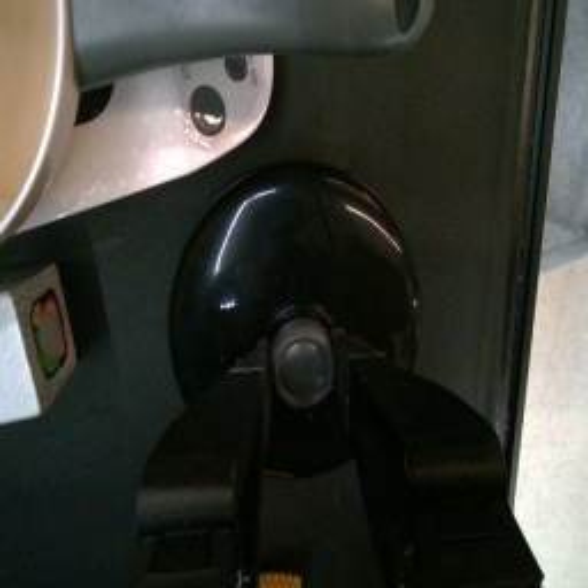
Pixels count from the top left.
At which pixel can you see a dark worktop, and how far away, in cm?

(460, 138), 18 centimetres

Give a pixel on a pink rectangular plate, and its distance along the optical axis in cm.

I don't see the pink rectangular plate anywhere in the frame.

depth check: the point at (281, 83) beyond the point at (563, 451)?

No.

